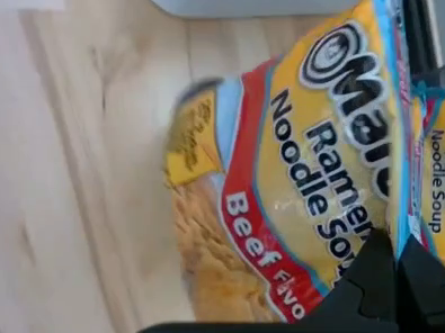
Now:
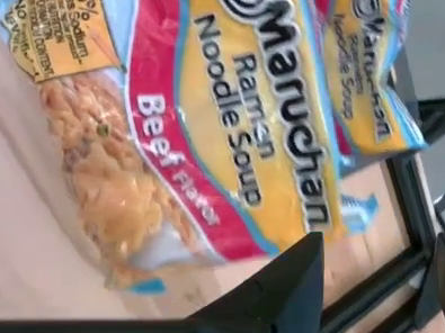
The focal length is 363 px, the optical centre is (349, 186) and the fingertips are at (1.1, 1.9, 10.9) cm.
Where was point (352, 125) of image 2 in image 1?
[438, 238]
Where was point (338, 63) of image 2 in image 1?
[431, 175]
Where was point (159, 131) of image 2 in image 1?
[249, 231]
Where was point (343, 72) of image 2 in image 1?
[434, 185]
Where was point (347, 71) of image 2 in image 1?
[439, 184]
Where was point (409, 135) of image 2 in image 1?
out of view
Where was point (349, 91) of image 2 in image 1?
[439, 204]
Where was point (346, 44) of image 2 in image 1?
[441, 159]
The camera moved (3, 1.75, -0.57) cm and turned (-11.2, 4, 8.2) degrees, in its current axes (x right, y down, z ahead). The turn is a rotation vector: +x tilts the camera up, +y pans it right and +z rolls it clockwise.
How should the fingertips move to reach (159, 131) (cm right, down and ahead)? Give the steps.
Match in image 1: (249, 231)
Lens distortion: small
Without the rotation = (249, 231) rotated by (11.2, -4, -8.2) degrees = (225, 176)
Disparity in x = 225 − 159 = 66 px
Pixels from centre = 225 − 349 = -124 px
Depth = (focal length × move right − pixels from centre × move ahead) ÷ disparity = (363 × 3 − (-124) × (-0.57)) ÷ 66 = (1089 − 70.68) ÷ 66 = 1018.32 ÷ 66 = 15.4 cm
Right of the camera = (x − centre x) × depth ÷ focal length = (159 − 349) × 15.4 ÷ 363 = -8.1 cm
Down from the camera = (y − centre y) × depth ÷ focal length = (131 − 186) × 15.4 ÷ 363 = -2.3 cm
Offset = (right, down, depth) − fingertips = (-8.1, -2.3, 15.4) − (1.1, 1.9, 10.9) = (-9.2, -4.2, 4.5) cm
Between the fingers? no
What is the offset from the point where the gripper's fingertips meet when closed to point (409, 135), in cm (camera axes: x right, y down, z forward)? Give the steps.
Match in image 1: out of view, so can't triangulate
Depth ≈ 23.8 cm
Right of the camera = (x − centre x) × depth ÷ focal length = (409 − 349) × 23.8 ÷ 363 = 3.9 cm
Down from the camera = (y − centre y) × depth ÷ focal length = (135 − 186) × 23.8 ÷ 363 = -3.3 cm
Offset = (right, down, depth) − fingertips = (3.9, -3.3, 23.8) − (1.1, 1.9, 10.9) = (2.8, -5.2, 12.9) cm
Between the fingers? no
